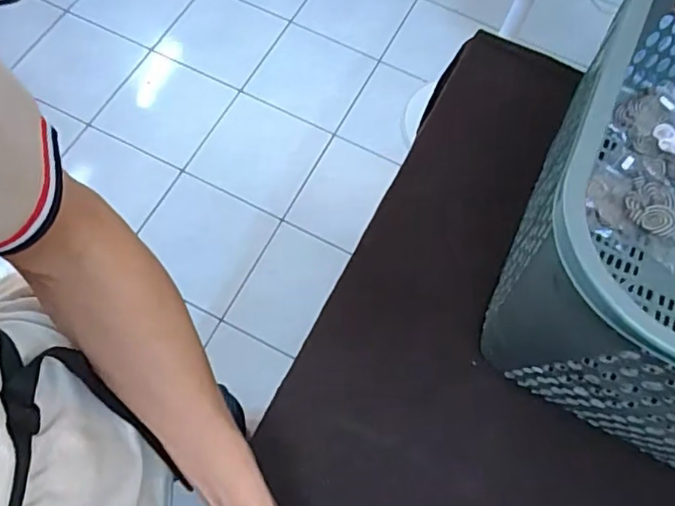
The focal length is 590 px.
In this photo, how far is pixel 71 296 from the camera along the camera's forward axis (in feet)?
1.196

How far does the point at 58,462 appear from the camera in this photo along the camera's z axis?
0.358 metres

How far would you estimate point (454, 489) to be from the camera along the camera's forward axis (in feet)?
1.912

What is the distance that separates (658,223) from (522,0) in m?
0.720

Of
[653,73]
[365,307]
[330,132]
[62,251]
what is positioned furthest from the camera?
[330,132]

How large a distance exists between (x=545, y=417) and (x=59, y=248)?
1.595 feet

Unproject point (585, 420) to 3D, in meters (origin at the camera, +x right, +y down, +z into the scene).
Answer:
(0.248, 0.167, 0.603)

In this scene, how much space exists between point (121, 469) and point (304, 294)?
1113 millimetres

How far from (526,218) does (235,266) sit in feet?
3.345

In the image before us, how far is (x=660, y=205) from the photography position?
706 mm

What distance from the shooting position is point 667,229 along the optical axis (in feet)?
2.313

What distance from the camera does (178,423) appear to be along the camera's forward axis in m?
0.415

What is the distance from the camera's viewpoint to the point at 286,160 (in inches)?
64.18

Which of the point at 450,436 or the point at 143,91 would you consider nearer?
the point at 450,436

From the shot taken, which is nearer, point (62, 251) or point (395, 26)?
point (62, 251)

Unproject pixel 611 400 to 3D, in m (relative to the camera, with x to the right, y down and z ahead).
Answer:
(0.213, 0.114, 0.467)

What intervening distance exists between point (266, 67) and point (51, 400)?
163.1cm

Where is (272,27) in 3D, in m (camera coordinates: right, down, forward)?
(-0.207, -0.716, 1.827)

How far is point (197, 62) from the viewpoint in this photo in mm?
1801

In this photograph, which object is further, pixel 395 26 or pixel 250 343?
pixel 395 26

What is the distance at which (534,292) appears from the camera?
19.17 inches

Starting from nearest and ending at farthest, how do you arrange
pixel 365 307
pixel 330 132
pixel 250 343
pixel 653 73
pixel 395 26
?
pixel 365 307 < pixel 653 73 < pixel 250 343 < pixel 330 132 < pixel 395 26

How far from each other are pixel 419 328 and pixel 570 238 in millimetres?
339
